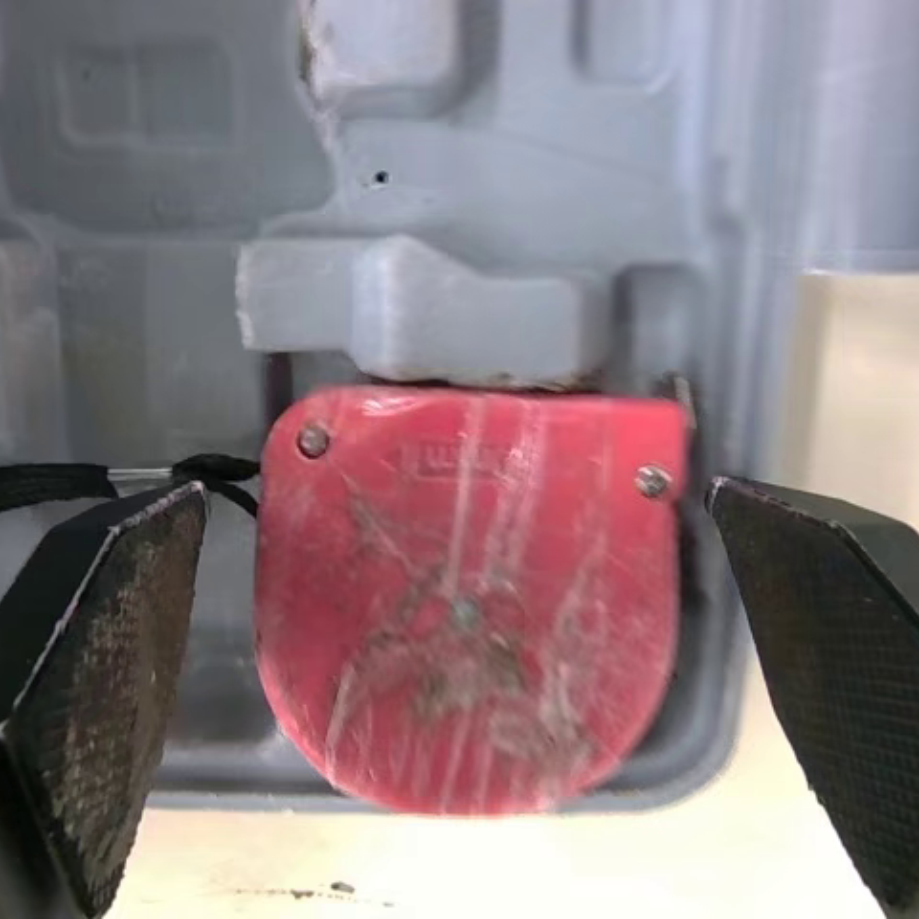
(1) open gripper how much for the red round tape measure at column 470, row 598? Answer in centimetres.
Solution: roughly 5.4 cm
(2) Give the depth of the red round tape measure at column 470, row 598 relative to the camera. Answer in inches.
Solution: The depth is 3.8 in.
